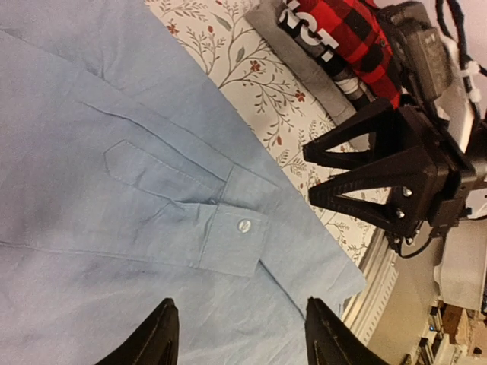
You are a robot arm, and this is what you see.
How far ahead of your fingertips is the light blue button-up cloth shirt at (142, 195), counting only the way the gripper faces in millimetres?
Approx. 114 mm
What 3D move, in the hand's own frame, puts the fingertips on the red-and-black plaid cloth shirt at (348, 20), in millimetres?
Right 133 mm, up 152 mm, forward 261 mm
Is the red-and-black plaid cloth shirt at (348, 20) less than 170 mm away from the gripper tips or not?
No
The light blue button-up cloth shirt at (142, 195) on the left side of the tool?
Yes
